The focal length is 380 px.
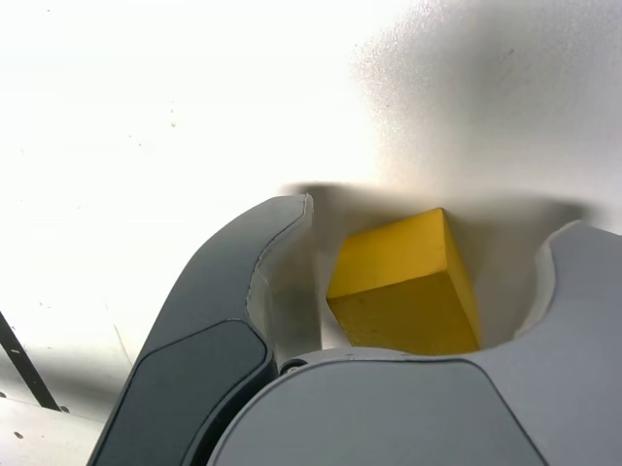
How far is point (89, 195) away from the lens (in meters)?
0.180

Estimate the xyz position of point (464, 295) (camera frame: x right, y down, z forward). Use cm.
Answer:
(5.1, 2.0, 12.3)

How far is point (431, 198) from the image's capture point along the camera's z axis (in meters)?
0.139

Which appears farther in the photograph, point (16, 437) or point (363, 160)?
point (16, 437)

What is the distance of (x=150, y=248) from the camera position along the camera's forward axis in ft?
0.616

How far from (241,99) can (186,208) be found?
0.058 metres

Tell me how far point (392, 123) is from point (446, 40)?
2.9 centimetres

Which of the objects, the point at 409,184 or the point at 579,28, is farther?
the point at 409,184

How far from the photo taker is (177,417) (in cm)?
6.0

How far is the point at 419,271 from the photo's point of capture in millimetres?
115

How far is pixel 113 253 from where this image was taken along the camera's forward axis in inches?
7.75

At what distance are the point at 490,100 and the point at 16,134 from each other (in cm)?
19.8

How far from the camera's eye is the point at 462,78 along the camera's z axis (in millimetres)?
117

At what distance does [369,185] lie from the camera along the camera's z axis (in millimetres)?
143

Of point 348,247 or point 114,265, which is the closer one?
point 348,247

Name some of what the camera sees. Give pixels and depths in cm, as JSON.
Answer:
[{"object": "yellow cube", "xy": [403, 282], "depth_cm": 11.4}]

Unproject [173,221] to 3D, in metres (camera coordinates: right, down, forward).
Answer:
(-0.062, -0.005, 0.176)

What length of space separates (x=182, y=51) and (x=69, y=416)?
0.317m
